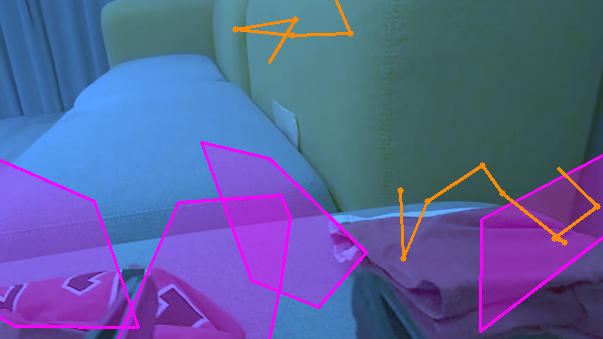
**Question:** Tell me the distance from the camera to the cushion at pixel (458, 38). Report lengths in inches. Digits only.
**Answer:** 23.4

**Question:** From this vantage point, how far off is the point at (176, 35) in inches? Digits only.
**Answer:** 110.4

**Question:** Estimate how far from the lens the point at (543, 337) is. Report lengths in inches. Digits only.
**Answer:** 11.4

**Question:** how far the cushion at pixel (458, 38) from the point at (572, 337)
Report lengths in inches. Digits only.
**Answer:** 15.5

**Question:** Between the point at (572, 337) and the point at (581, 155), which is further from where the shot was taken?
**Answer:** point at (581, 155)

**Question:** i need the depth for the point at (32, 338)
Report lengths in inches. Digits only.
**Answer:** 7.1

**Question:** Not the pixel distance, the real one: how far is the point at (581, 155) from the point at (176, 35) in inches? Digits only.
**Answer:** 97.8

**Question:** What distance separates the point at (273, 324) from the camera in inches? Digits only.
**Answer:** 11.8

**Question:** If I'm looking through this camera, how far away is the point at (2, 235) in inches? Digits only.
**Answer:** 23.4

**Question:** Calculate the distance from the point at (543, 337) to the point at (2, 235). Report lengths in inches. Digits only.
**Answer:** 24.3

